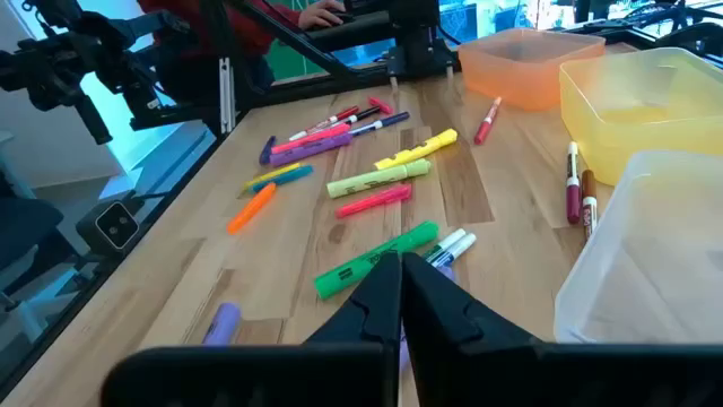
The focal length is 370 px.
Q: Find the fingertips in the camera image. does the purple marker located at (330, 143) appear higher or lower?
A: Higher
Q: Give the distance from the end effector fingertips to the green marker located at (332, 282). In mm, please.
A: 198 mm
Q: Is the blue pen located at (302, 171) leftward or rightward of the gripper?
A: Left
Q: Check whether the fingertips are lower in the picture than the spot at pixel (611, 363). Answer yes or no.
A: No
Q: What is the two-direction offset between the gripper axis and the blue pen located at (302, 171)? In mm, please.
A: Left by 98 mm, then down by 72 mm
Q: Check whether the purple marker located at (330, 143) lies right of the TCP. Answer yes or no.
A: No
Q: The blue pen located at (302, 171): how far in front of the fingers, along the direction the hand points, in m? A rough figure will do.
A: 0.37 m
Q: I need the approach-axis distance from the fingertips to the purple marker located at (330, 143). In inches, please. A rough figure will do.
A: 17 in
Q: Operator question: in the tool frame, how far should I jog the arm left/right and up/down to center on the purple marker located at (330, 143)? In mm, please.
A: Left by 66 mm, then down by 47 mm
